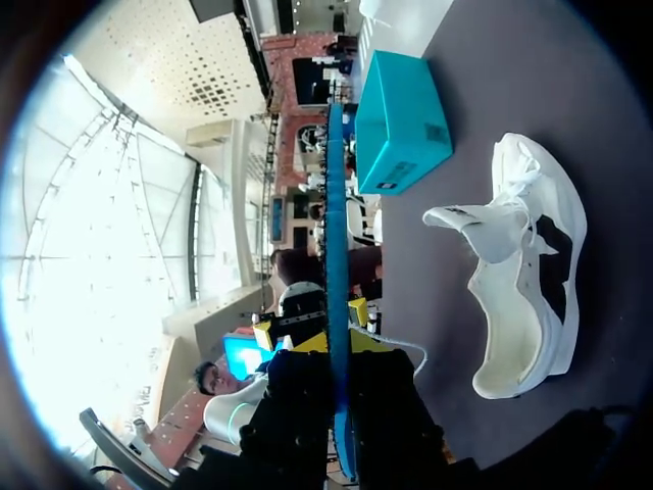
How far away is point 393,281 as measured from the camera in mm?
790

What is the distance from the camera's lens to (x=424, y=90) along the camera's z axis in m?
0.35

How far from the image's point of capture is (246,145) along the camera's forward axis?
5.97 m

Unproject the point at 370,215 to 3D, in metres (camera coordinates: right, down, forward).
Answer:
(0.335, -0.404, 2.445)

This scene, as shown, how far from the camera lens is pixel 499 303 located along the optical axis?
6.71 inches

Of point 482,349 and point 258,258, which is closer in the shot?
point 482,349

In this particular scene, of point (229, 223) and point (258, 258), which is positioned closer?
point (229, 223)

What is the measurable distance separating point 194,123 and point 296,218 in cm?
529.8

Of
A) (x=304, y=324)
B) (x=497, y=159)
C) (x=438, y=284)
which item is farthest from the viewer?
(x=438, y=284)

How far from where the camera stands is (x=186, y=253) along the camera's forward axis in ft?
20.22

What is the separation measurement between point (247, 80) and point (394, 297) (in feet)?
23.22

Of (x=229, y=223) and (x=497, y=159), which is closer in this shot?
(x=497, y=159)

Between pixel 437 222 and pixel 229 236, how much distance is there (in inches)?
308.85

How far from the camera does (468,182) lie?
12.78 inches

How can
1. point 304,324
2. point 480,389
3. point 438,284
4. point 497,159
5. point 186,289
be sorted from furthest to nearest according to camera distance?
point 186,289 → point 438,284 → point 304,324 → point 497,159 → point 480,389

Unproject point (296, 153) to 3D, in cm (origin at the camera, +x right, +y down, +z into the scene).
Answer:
(-145.4, -312.0, 630.0)

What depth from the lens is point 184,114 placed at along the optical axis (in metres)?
4.74

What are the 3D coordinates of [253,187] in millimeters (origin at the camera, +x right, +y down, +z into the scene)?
(-3032, -2188, 6737)

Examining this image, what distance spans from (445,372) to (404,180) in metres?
0.49

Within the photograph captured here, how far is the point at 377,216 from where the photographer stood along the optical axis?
2.30m

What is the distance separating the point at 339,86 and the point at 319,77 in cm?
72.3

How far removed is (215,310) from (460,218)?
24.647ft

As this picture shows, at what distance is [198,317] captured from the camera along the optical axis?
551.7cm
